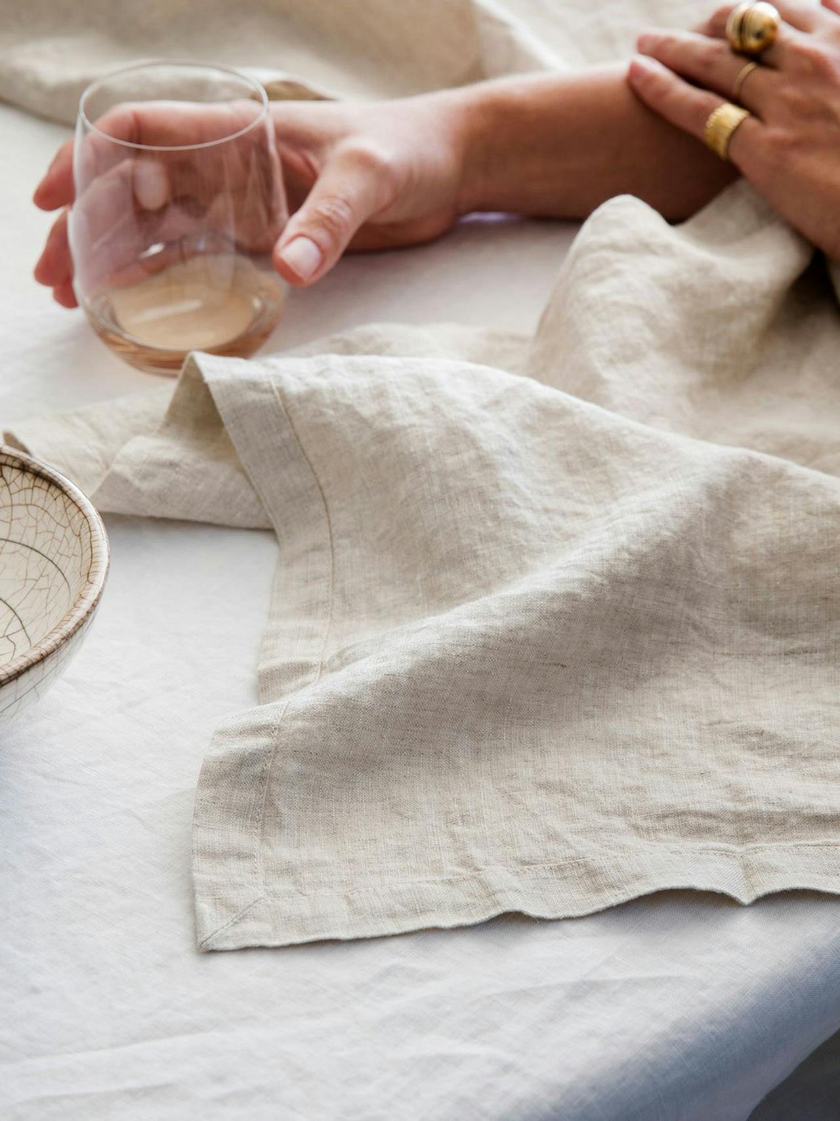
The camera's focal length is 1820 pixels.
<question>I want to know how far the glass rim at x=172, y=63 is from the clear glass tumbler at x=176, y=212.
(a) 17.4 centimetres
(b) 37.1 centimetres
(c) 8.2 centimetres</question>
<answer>c</answer>
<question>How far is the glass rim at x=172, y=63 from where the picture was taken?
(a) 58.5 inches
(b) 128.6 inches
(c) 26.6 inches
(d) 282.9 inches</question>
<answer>c</answer>
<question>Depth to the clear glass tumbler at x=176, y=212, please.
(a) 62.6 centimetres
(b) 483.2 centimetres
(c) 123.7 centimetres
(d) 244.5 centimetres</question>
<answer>a</answer>
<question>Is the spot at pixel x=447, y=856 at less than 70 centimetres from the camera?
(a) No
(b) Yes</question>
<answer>b</answer>
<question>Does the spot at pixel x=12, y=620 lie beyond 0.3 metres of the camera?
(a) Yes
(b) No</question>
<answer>a</answer>
